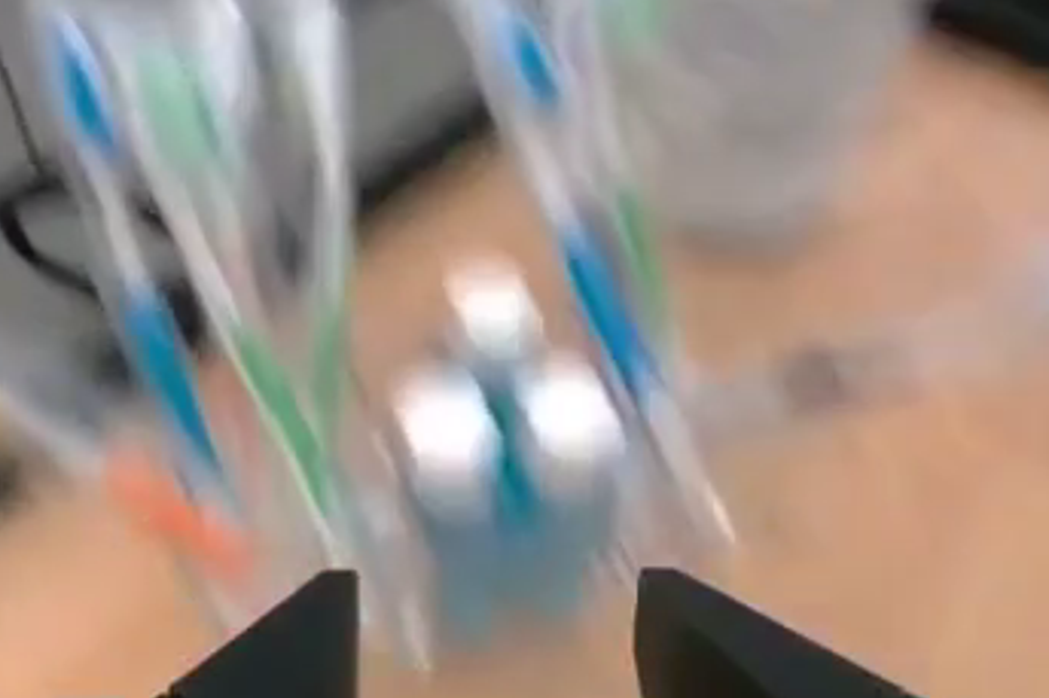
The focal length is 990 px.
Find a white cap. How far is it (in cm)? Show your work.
Position in the image: (571, 419)
Endpoints: (563, 359), (584, 485)
Span in the image = sqrt((584 - 563)**2 + (485 - 359)**2) = 128 px
True span ~ 3.2 cm
Depth = focal length * true span / span in the image = 990 * 3.2 / 128 = 24.8 cm
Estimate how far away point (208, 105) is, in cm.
20.0
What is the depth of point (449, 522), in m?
0.243
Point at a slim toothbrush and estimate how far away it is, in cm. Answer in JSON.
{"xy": [519, 71], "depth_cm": 21.7}
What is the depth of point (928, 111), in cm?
46.1
